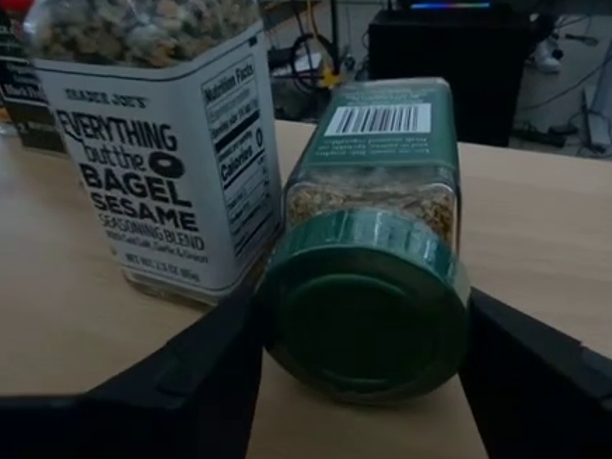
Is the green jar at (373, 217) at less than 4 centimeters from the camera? No.
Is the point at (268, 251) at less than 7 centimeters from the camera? No.
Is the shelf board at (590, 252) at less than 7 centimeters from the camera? No.
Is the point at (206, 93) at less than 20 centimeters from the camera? Yes.
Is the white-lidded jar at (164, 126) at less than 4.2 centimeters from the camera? No.
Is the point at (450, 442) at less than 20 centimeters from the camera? Yes.
